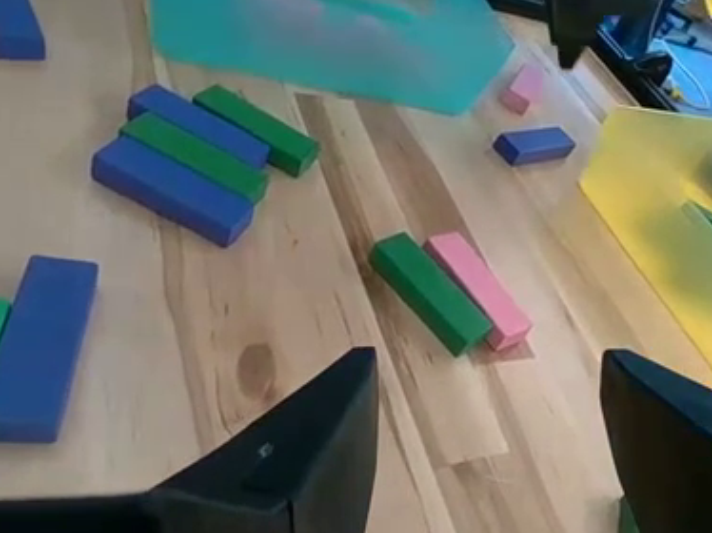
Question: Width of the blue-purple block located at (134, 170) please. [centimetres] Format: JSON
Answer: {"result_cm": 2.7}

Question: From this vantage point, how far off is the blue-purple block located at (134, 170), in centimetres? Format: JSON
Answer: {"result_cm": 30.1}

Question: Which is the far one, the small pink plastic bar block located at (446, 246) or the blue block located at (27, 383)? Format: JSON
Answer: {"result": "small pink plastic bar block"}

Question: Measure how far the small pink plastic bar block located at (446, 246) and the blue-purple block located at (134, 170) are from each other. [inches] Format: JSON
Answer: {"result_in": 6.6}

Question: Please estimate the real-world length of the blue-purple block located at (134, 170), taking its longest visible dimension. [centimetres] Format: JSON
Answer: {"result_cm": 7.7}

